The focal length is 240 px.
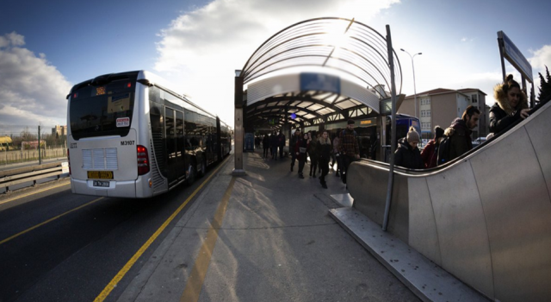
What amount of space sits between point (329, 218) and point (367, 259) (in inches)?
60.3

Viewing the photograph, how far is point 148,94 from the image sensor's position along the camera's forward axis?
15.9 feet

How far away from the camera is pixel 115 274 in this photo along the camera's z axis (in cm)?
275

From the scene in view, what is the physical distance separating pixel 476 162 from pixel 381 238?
1753mm

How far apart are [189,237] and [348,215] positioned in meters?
2.82

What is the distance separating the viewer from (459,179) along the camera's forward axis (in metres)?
2.28

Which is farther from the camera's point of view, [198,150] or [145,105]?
[198,150]

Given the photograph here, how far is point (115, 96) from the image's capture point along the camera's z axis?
479 centimetres

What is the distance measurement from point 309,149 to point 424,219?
6273mm

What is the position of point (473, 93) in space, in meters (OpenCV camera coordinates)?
(42.33, -12.27, 50.31)

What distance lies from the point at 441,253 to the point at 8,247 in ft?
19.2

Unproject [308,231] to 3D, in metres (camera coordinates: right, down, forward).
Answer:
(0.55, 1.34, 3.92)

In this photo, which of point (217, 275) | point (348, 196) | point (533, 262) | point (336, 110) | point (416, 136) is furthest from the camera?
point (336, 110)

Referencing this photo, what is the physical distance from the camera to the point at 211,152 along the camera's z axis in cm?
1145

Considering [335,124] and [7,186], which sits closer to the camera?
[7,186]

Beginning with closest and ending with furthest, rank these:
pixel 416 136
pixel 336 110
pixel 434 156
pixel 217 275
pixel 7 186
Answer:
pixel 217 275
pixel 416 136
pixel 434 156
pixel 7 186
pixel 336 110

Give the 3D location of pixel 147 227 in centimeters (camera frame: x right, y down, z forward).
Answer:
(-230, 137, 424)

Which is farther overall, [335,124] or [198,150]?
[335,124]

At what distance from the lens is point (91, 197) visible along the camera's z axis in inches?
257

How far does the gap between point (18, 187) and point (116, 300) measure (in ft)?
31.4

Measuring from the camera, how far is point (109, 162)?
4.72 m

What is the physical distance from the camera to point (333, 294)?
2.34 m

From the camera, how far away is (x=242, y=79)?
9.95 metres
